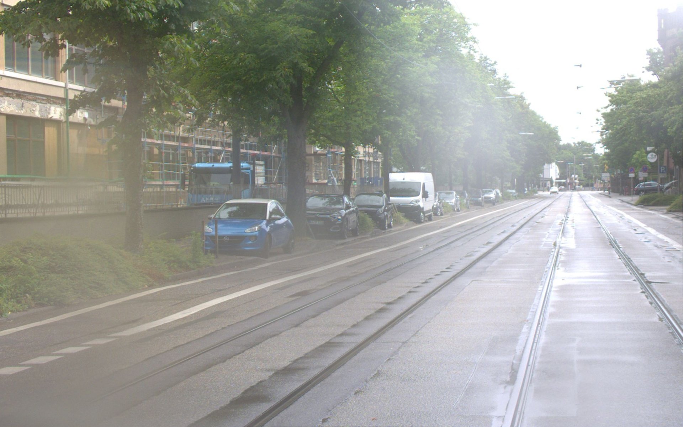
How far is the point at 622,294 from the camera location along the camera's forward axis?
56.1 feet

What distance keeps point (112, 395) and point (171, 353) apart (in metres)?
2.32

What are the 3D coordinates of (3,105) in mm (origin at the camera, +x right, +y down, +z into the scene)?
(-12613, -3852, 45809)

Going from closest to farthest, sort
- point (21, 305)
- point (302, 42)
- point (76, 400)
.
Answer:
point (76, 400)
point (21, 305)
point (302, 42)

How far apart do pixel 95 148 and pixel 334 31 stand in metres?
23.9

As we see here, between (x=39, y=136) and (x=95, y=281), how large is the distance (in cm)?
3501

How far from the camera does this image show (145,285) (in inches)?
820

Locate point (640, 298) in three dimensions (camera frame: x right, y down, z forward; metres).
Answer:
(4.08, 1.20, 16.52)

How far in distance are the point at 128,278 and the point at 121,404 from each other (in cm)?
1208

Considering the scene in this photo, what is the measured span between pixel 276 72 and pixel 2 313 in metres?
17.1

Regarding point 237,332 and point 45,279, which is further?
point 45,279

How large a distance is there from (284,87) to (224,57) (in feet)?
6.15

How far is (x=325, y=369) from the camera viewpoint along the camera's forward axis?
1037 centimetres

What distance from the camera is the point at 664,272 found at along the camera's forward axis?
21.7m

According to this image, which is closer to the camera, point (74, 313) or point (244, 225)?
point (74, 313)

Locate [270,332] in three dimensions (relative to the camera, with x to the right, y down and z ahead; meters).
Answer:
(-0.74, 1.32, 13.14)

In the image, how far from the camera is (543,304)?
1589cm

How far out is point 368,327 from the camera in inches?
528

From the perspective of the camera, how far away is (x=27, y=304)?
17.2m

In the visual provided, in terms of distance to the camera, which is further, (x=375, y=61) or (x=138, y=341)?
(x=375, y=61)

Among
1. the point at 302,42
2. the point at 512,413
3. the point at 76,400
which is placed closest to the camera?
the point at 512,413

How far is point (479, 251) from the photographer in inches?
1175

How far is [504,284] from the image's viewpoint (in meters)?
19.1
